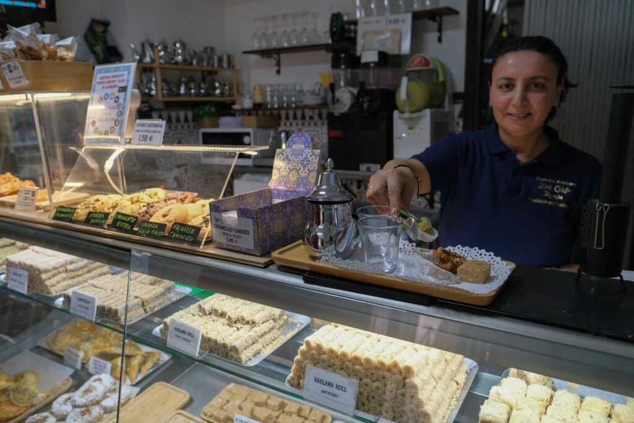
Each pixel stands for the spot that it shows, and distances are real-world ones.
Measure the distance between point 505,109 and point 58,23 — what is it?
5.06 meters

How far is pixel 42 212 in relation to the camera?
207 cm

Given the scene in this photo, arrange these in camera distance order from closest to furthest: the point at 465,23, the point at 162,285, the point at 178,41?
the point at 162,285 → the point at 465,23 → the point at 178,41

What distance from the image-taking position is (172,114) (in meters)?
5.95

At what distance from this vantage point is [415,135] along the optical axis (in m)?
4.14

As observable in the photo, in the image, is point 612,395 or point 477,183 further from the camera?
point 477,183

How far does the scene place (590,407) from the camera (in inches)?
48.4

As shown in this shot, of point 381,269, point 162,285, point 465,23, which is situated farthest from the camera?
point 465,23

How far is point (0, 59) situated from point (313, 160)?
5.49 ft

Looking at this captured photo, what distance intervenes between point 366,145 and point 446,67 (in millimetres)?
1165

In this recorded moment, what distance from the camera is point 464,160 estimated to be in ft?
6.86

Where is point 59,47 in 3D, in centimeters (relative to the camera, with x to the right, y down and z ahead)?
(-121, -77, 225)

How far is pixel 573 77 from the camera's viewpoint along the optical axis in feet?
10.3

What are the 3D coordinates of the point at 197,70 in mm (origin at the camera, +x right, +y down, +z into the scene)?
(-1425, -1679, 5727)

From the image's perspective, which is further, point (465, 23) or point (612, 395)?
point (465, 23)

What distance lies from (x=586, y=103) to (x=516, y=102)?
1.65m

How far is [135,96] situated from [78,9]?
3.94m

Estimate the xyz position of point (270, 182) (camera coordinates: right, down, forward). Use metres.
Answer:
(-0.16, -0.10, 1.63)

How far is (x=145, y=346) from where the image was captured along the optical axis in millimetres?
2184

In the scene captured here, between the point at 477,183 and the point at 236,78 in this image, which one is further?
the point at 236,78

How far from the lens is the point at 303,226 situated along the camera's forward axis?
1467mm

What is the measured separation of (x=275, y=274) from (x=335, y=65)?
3.78 meters

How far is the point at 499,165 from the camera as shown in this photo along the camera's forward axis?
202 cm
